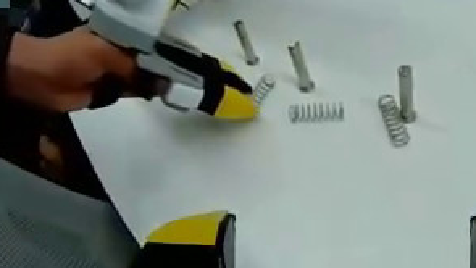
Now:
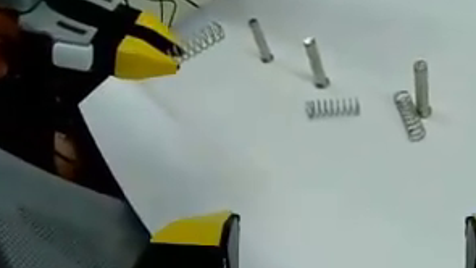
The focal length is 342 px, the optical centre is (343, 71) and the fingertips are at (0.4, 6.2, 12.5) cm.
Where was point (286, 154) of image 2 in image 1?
[270, 158]
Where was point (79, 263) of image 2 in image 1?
[63, 266]
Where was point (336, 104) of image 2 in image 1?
[320, 108]
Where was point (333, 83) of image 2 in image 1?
[317, 86]
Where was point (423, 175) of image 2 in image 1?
[411, 179]
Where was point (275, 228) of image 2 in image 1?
[266, 231]
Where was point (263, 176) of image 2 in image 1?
[250, 179]
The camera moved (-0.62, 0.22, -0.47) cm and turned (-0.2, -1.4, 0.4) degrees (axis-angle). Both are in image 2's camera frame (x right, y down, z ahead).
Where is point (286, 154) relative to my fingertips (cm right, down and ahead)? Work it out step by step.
In image 1: (270, 158)
Lens distortion: small
With the camera's turn undone = (270, 158) rotated by (0.2, 1.4, -0.4) degrees = (279, 157)
Shift in x = 279 - 286 = -7 px, too small to triangulate
Depth by eye ≈ 30.4 cm
Right of the camera ≈ -5.2 cm
Down from the camera ≈ 7.6 cm
From the fingertips = (right, down, depth) - fingertips = (-5.2, 7.6, 30.4) - (0.4, 6.2, 12.5) = (-5.6, 1.4, 17.9) cm
If I closed now, would that point be between the fingertips? no
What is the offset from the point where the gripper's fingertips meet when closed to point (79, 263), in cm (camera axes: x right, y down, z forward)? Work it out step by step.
In image 1: (63, 266)
Lens distortion: too large to triangulate
Depth by eye ≈ 17.2 cm
Right of the camera ≈ -20.3 cm
Down from the camera ≈ 14.8 cm
From the fingertips = (right, down, depth) - fingertips = (-20.3, 14.8, 17.2) - (0.4, 6.2, 12.5) = (-20.7, 8.6, 4.7) cm
If I closed now, would that point be between the fingertips? no
